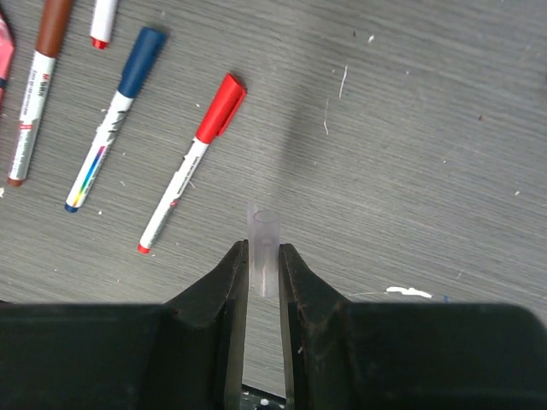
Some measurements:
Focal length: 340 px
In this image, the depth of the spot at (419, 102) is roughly 0.184 metres.
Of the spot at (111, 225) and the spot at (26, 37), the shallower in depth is the spot at (26, 37).
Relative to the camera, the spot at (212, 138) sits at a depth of 0.202 metres.
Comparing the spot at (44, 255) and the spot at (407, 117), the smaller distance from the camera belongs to the spot at (407, 117).
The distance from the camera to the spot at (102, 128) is 0.206 metres.
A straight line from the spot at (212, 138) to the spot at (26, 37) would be 0.126 metres long.
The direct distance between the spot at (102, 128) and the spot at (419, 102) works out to 0.188 metres.
